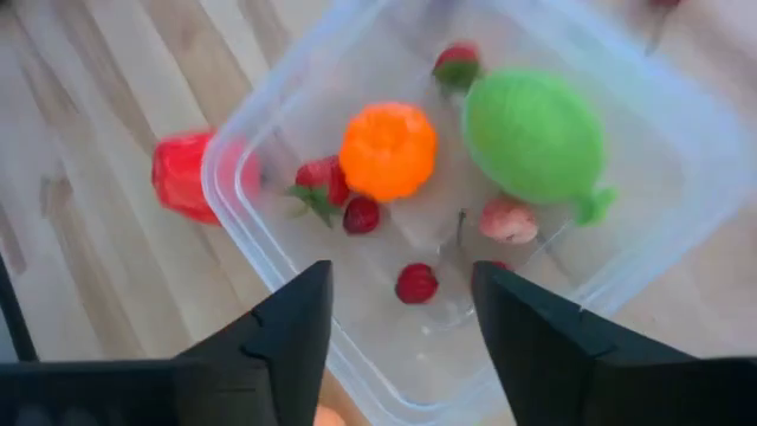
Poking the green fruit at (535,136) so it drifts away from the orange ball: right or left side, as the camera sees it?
left

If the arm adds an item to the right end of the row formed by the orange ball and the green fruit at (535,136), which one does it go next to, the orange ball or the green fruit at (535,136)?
the green fruit

